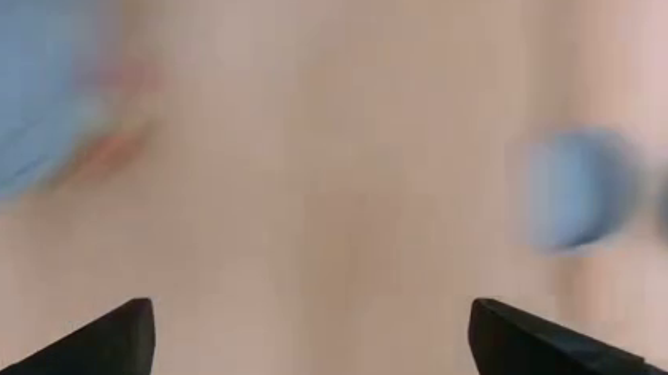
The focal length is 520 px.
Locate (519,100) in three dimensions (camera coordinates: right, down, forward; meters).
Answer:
(0.110, -0.051, 0.331)

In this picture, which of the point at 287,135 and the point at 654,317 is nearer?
the point at 287,135

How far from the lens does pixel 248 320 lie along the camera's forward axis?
12.10 inches

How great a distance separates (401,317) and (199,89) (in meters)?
0.187

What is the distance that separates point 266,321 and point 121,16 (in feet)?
0.647

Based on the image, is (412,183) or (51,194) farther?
(412,183)

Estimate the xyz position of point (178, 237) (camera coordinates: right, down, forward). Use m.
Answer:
(-0.093, 0.030, 0.296)

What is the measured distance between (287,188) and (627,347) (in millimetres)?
253

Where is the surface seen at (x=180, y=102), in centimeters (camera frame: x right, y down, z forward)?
(-8.9, -4.9, 29.2)

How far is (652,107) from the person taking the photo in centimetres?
34.7

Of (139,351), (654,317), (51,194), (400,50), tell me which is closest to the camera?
(139,351)

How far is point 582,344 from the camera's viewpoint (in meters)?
0.084

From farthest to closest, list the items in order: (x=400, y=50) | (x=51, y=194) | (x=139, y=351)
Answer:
(x=400, y=50), (x=51, y=194), (x=139, y=351)

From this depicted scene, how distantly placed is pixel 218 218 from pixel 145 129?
0.067 metres

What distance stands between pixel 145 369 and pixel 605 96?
0.331 meters

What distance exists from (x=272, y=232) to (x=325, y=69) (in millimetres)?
101

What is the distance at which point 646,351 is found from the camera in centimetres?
36.2

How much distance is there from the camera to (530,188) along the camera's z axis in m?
0.337

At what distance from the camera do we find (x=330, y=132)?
1.015 feet

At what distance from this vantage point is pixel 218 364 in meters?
0.305

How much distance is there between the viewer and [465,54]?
0.322m

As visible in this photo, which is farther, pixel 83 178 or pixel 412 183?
pixel 412 183

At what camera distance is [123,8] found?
0.928 feet
